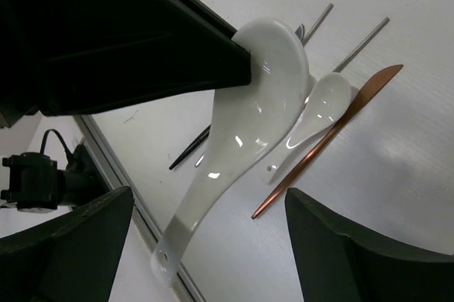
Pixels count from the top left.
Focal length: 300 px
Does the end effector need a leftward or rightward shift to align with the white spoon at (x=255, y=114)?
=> right
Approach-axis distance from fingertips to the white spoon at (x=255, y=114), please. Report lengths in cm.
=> approximately 1.3cm
